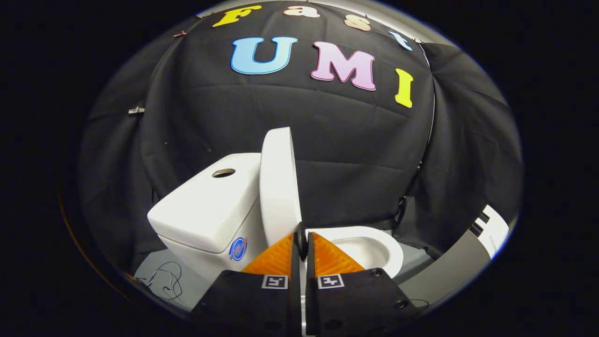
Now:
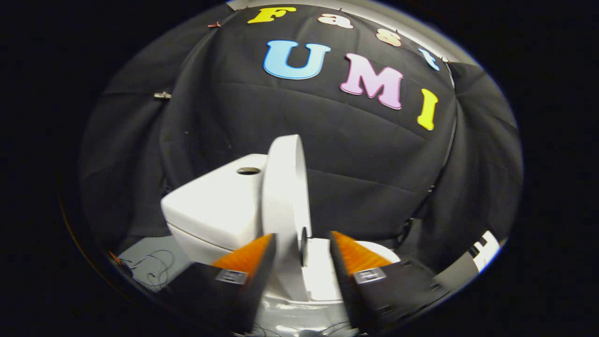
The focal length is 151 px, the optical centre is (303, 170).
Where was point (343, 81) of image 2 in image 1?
[313, 69]
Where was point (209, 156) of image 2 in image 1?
[192, 162]
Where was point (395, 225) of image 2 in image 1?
[389, 205]
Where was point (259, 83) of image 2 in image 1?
[229, 83]
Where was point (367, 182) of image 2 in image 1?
[352, 166]
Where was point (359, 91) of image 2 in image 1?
[331, 76]
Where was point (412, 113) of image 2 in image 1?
[388, 93]
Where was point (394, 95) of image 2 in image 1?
[368, 77]
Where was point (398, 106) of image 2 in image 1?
[372, 87]
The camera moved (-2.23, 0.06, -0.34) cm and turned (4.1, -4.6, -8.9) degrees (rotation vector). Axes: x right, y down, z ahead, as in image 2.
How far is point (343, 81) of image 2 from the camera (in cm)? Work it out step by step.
Same point in image 1: (313, 69)
Lens distortion: too large to triangulate
Depth by eye ≈ 60.7 cm
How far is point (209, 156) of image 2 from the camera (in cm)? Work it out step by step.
Same point in image 1: (192, 162)
Lens distortion: too large to triangulate
Depth by eye ≈ 73.5 cm
